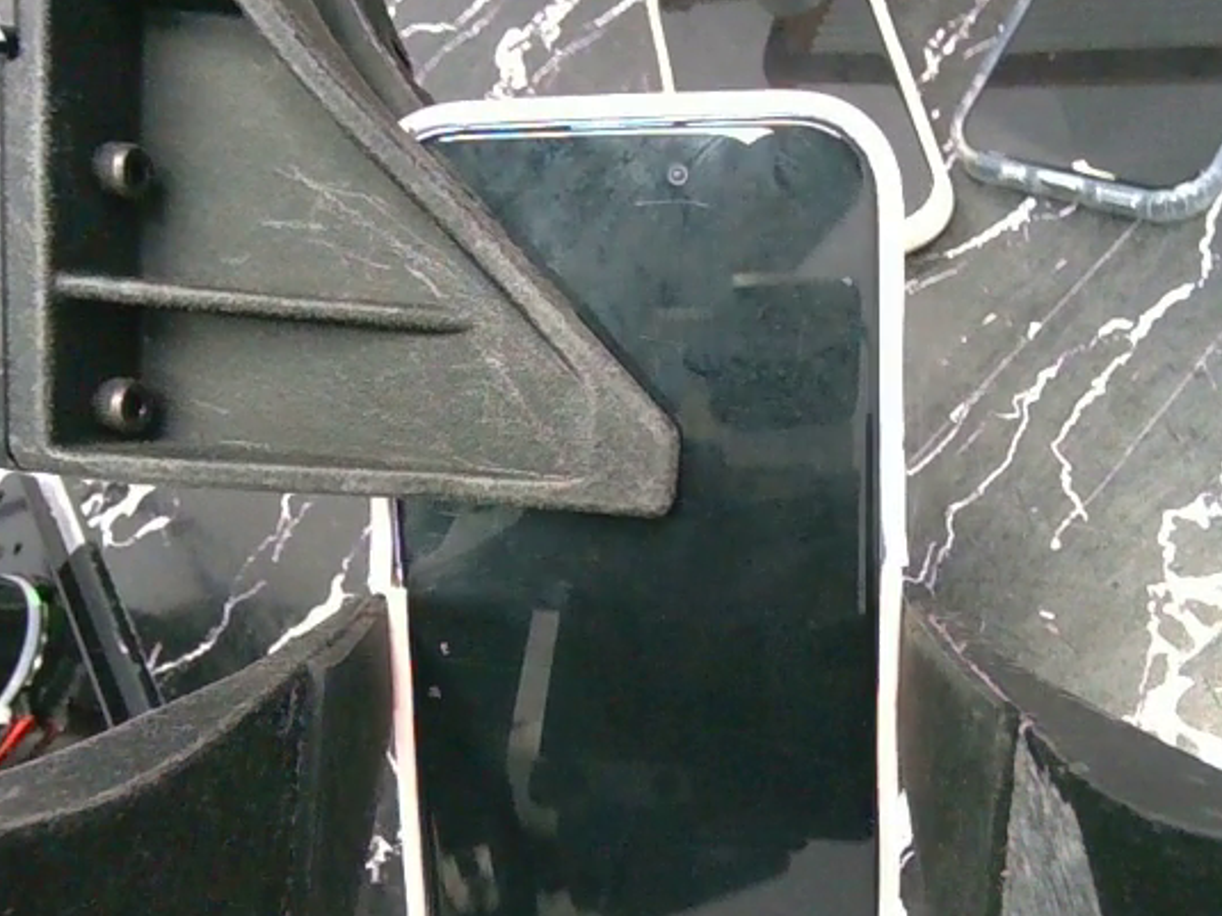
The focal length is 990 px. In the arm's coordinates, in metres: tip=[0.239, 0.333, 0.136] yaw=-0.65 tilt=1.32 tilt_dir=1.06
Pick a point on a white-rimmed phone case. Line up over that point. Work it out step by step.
White-rimmed phone case: at (889, 519)
Spot straight below the gripper: (650, 622)
Offset right in the picture: about 0.039 m
Offset up in the picture: about 0.008 m
Picture right, in the arm's axes = (cos(yaw), sin(yaw)) = (cos(-0.65), sin(-0.65)) = (0.796, -0.605)
Picture up, in the arm's axes = (-sin(yaw), cos(yaw)) = (0.605, 0.796)
Move = offset right * picture right + offset up * picture up = 0.039 * (0.796, -0.605) + 0.008 * (0.605, 0.796) = (0.036, -0.017) m
Target = tip + move = (0.239, 0.333) + (0.036, -0.017) = (0.275, 0.316) m
Distance to move = sqrt(0.036^2 + (-0.017)^2) = 0.040 m
Already lined up (within 0.02 m)? 0.040 >= 0.02, so no
